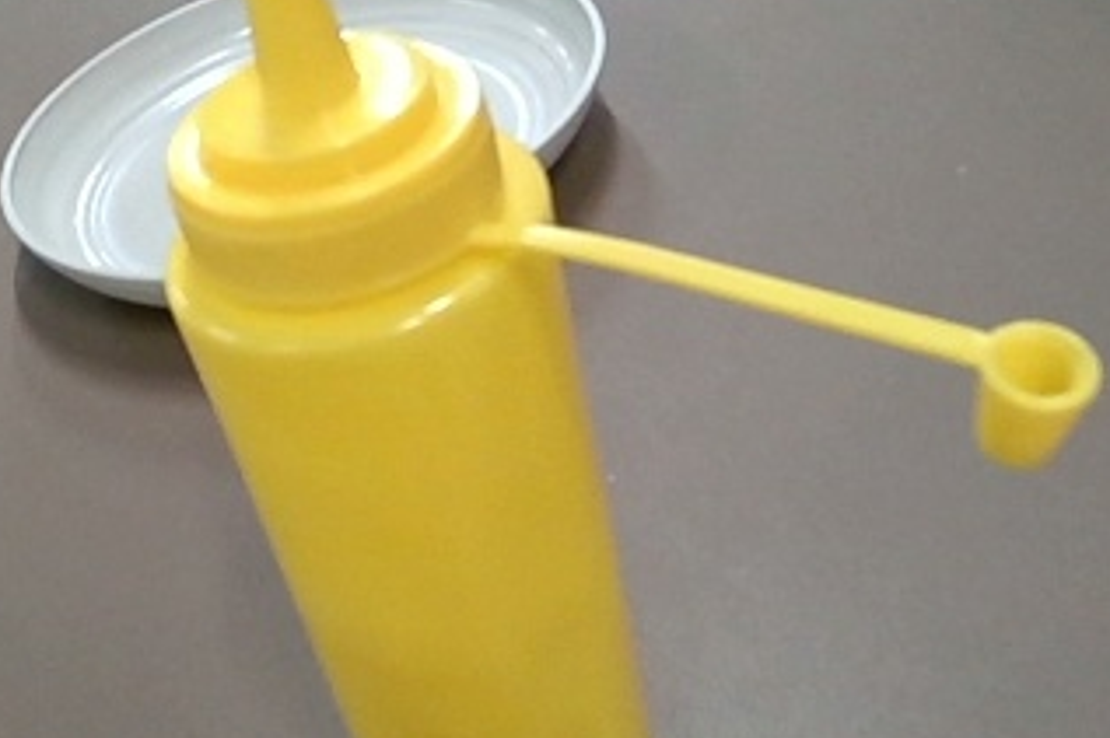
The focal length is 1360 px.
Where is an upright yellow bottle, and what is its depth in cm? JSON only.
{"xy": [421, 498], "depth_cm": 16.1}
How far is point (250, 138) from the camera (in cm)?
14.7
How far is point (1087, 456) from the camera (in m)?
0.28
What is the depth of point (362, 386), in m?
0.15
